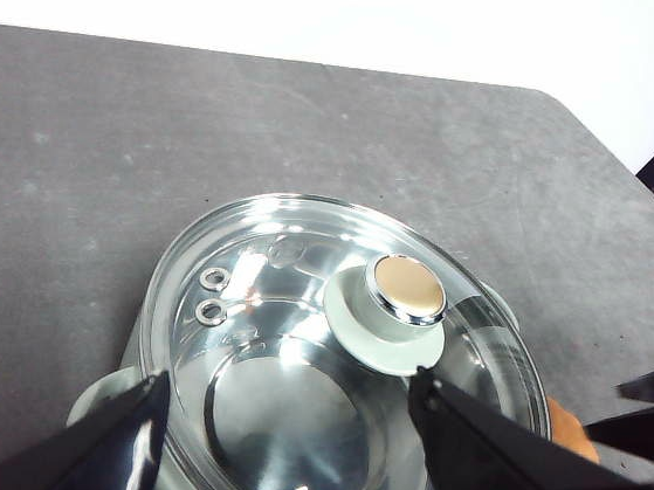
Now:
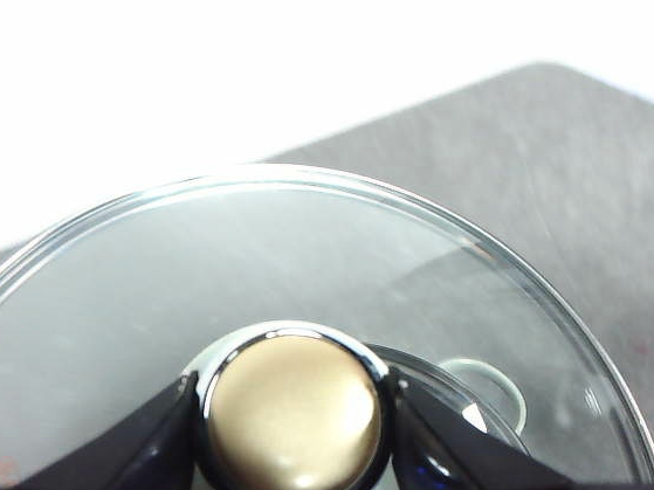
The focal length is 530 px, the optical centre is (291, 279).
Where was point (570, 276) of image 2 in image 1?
[531, 271]
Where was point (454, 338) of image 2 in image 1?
hidden
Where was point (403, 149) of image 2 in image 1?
[415, 110]
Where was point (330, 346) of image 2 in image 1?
moved
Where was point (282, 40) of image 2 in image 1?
out of view
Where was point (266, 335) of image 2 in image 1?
moved
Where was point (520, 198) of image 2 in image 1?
[504, 193]
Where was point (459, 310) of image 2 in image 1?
hidden
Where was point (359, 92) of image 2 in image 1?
[393, 42]
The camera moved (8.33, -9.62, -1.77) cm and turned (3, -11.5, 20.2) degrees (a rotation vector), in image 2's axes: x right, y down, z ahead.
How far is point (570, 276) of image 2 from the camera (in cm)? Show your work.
In image 1: (531, 271)
Lens distortion: small
Without the rotation = (531, 271) rotated by (-3, 11.5, -20.2) degrees = (655, 187)
Disparity in y = 187 - 276 = -89 px
Pixels from centre = 187 - 279 = -92 px
Depth = (focal length * move down - pixels from centre * move ahead) / disparity = (530 * (-9.62) - (-92) * (-1.77)) / (-89) = (-5098.6 - 162.84) / (-89) = -5261.44 / (-89) = 59.1 cm
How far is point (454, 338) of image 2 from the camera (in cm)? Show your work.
In image 1: hidden, so can't triangulate
Estimated depth ≈ 54.0 cm
